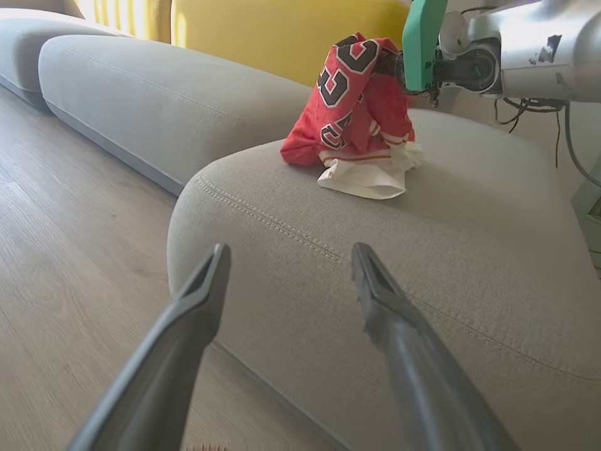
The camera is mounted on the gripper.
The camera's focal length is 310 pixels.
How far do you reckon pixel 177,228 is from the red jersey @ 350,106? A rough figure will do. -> 291 millimetres.
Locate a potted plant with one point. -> The camera can't see the potted plant from here.
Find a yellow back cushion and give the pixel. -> 275,32
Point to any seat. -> 464,251
